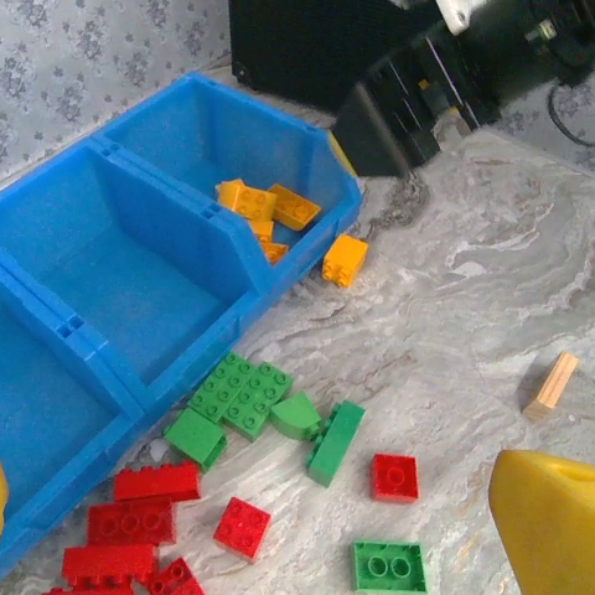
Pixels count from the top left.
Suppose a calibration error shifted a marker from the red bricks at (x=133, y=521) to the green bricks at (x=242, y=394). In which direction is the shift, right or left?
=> right
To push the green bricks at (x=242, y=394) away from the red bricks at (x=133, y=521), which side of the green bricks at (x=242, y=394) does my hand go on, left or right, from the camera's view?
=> left
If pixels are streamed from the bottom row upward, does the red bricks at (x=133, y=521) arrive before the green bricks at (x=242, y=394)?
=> yes
